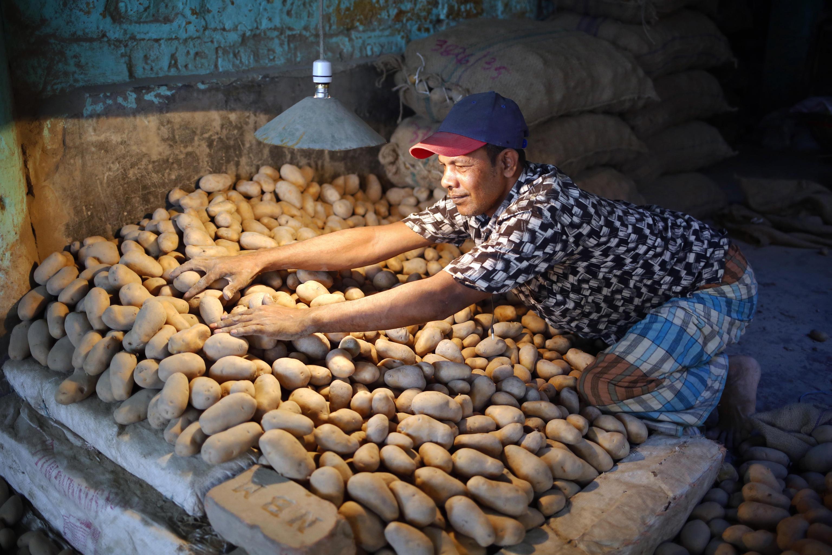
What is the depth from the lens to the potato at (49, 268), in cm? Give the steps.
Opposite edges: (36, 282), (69, 256)
Real span across the view ≈ 16.0 cm
Apparent span = √((69 - 36)² + (282 - 256)²) = 42 px
Focal length ≈ 630 px
Depth = focal length × real span / apparent span = 630 × 16.0 / 42 = 240.0 cm
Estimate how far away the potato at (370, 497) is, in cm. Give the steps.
Opposite edges: (349, 478), (399, 512)
Real span across the view ≈ 15.4 cm
Apparent span = √((399 - 349)² + (512 - 478)²) = 60 px
Depth = focal length × real span / apparent span = 630 × 15.4 / 60 = 161.7 cm
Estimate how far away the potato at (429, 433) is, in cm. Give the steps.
Opposite edges: (397, 428), (454, 434)
Real span across the view ≈ 17.1 cm
Apparent span = √((454 - 397)² + (434 - 428)²) = 57 px
Depth = focal length × real span / apparent span = 630 × 17.1 / 57 = 189.0 cm
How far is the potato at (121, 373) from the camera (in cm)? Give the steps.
Opposite edges: (125, 351), (117, 400)
Real span across the view ≈ 15.6 cm
Apparent span = √((125 - 117)² + (400 - 351)²) = 50 px
Depth = focal length × real span / apparent span = 630 × 15.6 / 50 = 196.6 cm
